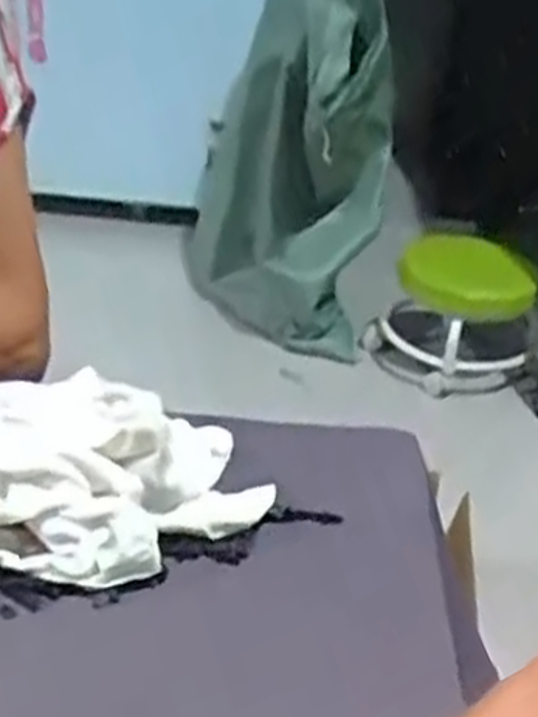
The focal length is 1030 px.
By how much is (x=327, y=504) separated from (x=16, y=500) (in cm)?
18.7

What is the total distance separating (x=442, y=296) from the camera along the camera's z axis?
187.9cm

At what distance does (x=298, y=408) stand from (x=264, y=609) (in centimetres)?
147.9

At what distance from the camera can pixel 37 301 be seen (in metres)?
0.76

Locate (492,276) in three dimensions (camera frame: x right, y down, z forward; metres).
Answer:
(0.409, -0.146, 1.911)

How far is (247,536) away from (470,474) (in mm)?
1305

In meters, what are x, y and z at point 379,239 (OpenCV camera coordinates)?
(0.206, -0.217, 1.962)

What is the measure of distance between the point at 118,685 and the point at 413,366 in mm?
1428

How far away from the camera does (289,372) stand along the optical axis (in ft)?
6.60

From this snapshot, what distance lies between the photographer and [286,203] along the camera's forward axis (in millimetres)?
1767

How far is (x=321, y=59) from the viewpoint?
1764 millimetres

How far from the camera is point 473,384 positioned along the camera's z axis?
1.85 meters

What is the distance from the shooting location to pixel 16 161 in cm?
70.4

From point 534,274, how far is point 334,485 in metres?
1.37

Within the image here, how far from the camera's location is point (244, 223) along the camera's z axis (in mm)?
1934

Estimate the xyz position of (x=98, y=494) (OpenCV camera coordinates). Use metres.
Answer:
(-0.092, 0.074, 0.557)

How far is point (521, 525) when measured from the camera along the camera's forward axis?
182.0cm

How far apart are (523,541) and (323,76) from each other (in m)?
0.87
